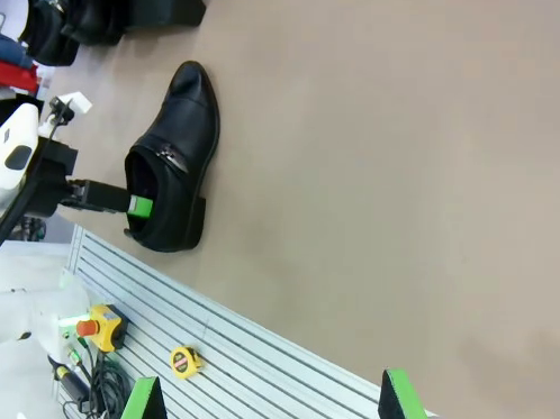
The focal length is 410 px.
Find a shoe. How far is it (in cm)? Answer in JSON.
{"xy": [166, 162], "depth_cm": 48.4}
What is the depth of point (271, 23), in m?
0.484
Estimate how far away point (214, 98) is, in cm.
52.7
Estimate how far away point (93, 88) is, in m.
0.730
